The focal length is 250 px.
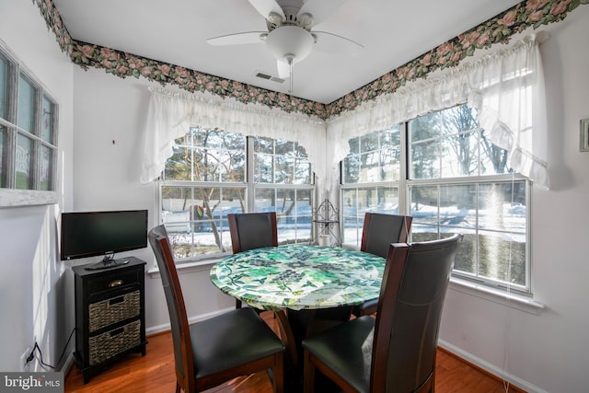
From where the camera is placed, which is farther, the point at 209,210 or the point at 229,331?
the point at 209,210

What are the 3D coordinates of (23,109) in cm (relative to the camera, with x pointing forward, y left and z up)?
(123, 136, 43)

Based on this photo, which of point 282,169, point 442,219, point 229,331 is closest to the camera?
point 229,331

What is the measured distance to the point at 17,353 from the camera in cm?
121

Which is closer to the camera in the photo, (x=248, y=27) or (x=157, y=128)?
(x=248, y=27)

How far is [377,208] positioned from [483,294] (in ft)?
4.19

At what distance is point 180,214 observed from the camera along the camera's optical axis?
2523mm

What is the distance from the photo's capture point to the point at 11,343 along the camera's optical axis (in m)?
1.16

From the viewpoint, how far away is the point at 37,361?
4.61 ft

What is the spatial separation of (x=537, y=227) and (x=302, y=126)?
245cm

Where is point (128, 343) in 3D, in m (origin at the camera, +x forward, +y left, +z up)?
(1.89, 1.28, -1.13)

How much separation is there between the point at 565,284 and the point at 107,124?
3.55 metres

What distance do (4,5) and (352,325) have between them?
7.38 ft

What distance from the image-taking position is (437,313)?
3.43 feet

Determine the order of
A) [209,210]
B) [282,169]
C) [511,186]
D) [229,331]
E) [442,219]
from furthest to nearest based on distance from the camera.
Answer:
[282,169] > [209,210] > [442,219] > [511,186] > [229,331]

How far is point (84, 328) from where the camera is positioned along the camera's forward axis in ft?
5.56

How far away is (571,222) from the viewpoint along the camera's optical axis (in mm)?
1465

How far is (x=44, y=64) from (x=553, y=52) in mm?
3142

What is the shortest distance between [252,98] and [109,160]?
62.2 inches

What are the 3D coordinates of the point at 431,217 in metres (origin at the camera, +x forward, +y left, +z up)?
(2.28, -1.27, -0.20)

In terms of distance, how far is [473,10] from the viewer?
1.69 m

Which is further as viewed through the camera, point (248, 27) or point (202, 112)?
point (202, 112)

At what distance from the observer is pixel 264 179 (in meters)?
3.02
